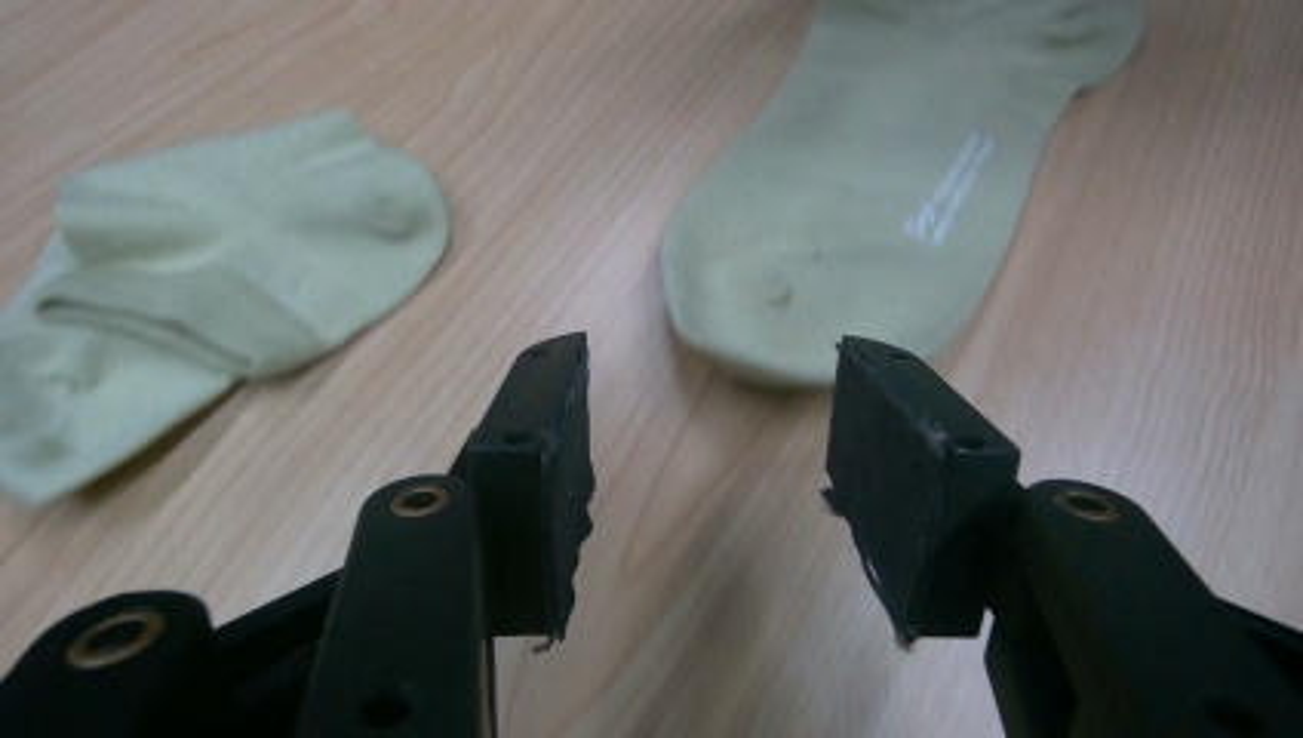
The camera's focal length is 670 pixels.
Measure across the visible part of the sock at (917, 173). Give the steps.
Actual size ≈ 7.9 cm
Edge pixels: (781, 91), (1012, 231)
Size in the image = √((1012 - 781)² + (231 - 91)²) = 270 px
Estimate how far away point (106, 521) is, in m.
0.149
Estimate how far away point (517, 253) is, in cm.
17.9
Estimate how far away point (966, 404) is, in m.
0.080
